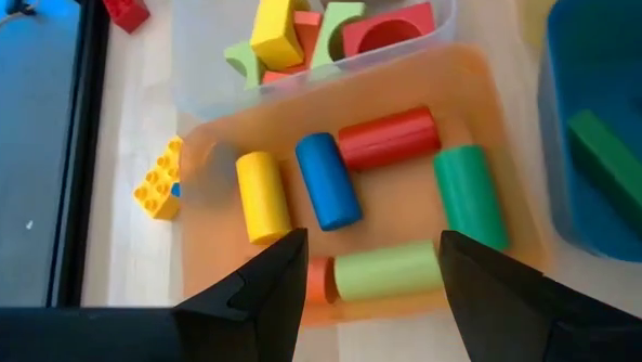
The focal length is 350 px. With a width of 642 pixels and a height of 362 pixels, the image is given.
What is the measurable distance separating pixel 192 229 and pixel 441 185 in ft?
0.505

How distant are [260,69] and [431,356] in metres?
0.230

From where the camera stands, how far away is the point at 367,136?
0.730ft

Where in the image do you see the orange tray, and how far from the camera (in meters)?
(493, 116), 0.189 meters

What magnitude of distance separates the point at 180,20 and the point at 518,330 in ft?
1.113

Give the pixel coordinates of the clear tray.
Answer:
[444,13]

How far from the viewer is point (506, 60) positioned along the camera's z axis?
232 millimetres

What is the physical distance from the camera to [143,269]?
30.1 cm

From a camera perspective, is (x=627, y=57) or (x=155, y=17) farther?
(x=155, y=17)

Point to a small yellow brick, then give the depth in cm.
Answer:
[160,186], 28.7 cm

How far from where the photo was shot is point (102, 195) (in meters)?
0.339

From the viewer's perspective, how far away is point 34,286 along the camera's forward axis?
32.9 cm

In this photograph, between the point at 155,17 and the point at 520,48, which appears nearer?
the point at 520,48

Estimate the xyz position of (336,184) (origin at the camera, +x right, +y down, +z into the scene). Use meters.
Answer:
(0.010, 0.002, 0.222)

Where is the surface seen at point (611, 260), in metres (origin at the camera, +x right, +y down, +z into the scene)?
(0.159, 0.044, 0.184)

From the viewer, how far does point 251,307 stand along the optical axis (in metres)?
0.061

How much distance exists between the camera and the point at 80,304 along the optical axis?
1.042 ft

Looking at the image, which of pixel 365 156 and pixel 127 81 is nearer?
pixel 365 156

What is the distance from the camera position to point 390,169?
0.239m

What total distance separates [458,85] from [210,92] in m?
0.212
